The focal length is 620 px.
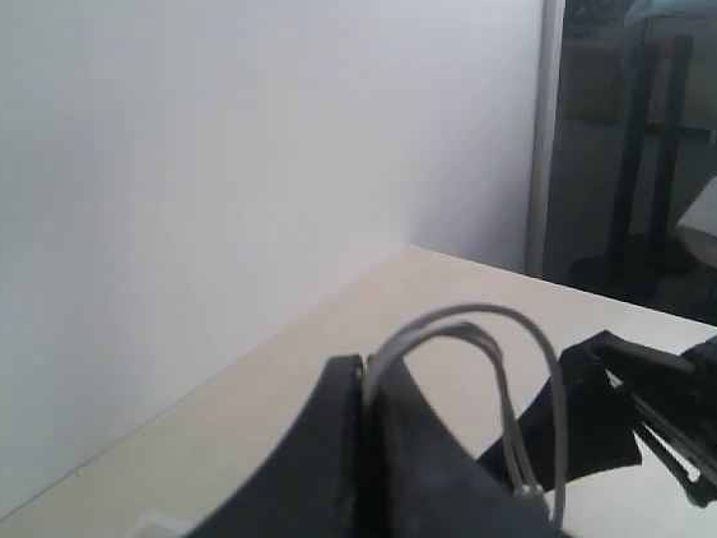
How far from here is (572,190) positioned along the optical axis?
310.3 cm

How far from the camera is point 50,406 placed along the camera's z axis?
62.4 centimetres

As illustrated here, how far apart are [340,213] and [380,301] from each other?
0.146m

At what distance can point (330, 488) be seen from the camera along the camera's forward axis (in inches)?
2.95

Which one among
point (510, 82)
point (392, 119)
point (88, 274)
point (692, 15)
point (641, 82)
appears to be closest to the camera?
point (88, 274)

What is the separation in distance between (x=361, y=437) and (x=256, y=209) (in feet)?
2.265

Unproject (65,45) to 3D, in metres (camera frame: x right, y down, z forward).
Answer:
(-0.250, -0.191, 0.529)

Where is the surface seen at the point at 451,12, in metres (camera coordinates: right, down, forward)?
(0.149, -0.412, 0.991)

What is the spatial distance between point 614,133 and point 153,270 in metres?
3.675

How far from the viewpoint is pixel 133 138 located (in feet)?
1.987

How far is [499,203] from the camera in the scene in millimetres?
1352

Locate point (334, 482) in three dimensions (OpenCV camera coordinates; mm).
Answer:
(-3, 25, 77)

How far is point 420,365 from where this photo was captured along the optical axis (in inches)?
31.54

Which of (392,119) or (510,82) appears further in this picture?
(510,82)

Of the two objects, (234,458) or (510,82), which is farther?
(510,82)

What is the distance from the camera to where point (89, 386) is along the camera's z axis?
654 mm

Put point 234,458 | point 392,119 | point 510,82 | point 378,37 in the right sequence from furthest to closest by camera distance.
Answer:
point 510,82 > point 392,119 > point 378,37 > point 234,458

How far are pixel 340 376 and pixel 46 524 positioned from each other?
2.058 feet

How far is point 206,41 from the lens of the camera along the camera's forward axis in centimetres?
64.0

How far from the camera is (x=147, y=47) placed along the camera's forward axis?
58.9cm

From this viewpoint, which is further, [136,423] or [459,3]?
[459,3]

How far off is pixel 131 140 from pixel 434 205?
2.087 ft

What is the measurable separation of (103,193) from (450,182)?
693 mm
